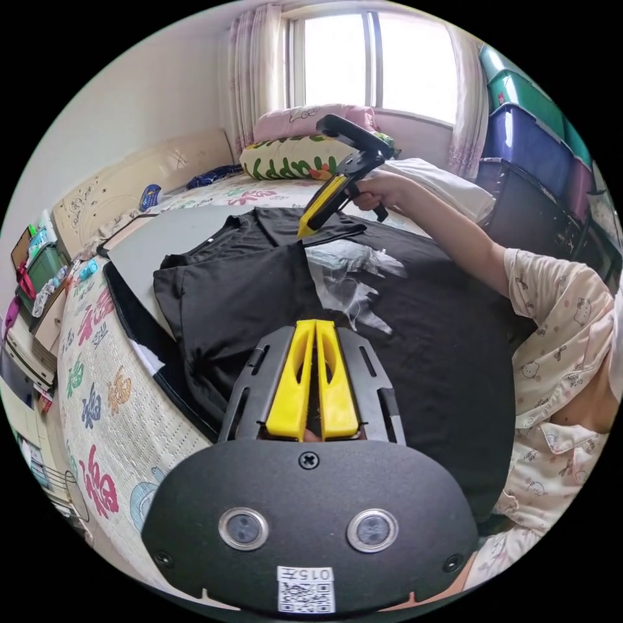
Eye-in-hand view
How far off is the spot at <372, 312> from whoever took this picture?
About 31.3 centimeters from the camera.

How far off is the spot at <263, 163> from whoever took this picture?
About 128.0 centimeters from the camera.

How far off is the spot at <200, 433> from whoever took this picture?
About 20.3 centimeters from the camera.

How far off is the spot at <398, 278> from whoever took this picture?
About 36.7 centimeters from the camera.

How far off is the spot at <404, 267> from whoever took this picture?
About 39.2 centimeters from the camera.

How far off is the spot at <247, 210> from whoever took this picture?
About 73.4 centimeters from the camera.

